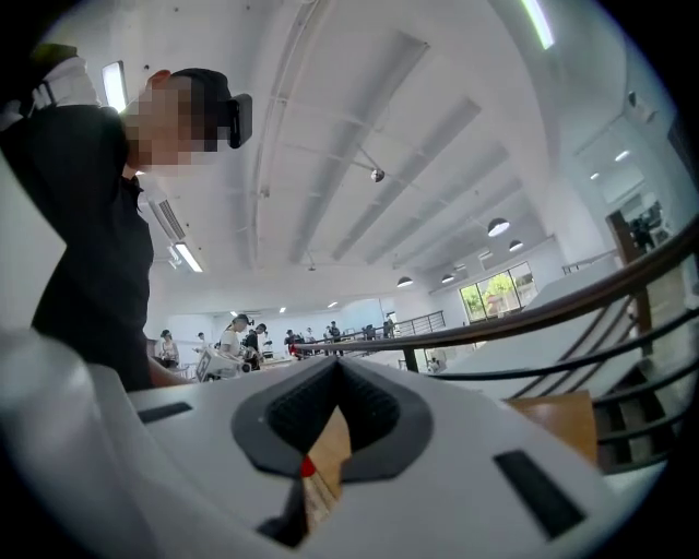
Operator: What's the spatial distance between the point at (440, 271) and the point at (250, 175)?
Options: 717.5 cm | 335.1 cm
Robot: 717.5 cm
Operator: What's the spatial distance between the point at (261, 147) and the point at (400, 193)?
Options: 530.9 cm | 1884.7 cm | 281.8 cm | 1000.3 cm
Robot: 281.8 cm
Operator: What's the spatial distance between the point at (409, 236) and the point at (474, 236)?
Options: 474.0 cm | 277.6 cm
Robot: 277.6 cm
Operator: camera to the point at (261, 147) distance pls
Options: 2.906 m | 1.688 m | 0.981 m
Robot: 1.688 m
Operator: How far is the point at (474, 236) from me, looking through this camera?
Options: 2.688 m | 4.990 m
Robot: 4.990 m
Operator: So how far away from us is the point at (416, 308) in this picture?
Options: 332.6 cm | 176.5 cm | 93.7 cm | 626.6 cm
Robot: 626.6 cm
